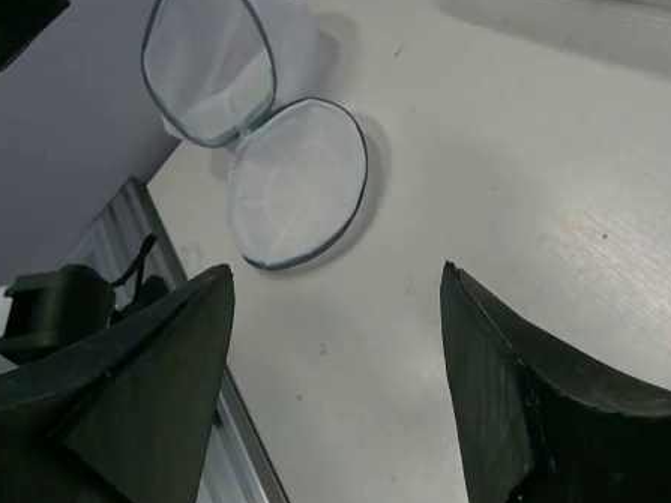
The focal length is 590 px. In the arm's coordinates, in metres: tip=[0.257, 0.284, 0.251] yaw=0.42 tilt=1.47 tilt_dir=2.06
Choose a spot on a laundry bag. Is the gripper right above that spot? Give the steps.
Laundry bag: pixel (299, 180)
Where the gripper would land: (621, 439)
Error right in the picture ≈ -0.227 m
Error up in the picture ≈ 0.251 m
Picture right, in the arm's axes = (cos(yaw), sin(yaw)) = (cos(0.42), sin(0.42)) = (0.913, 0.408)
Picture up, in the arm's axes = (-sin(yaw), cos(yaw)) = (-0.408, 0.913)
Move = error right × picture right + error up × picture up = -0.227 × (0.913, 0.408) + 0.251 × (-0.408, 0.913) = (-0.310, 0.137) m
Target = tip + move = (0.257, 0.284) + (-0.310, 0.137) = (-0.053, 0.421) m
Length of the move = √((-0.310)² + 0.137²) = 0.339 m
Lined up (within 0.02 m)? 0.339 ≥ 0.02, so no
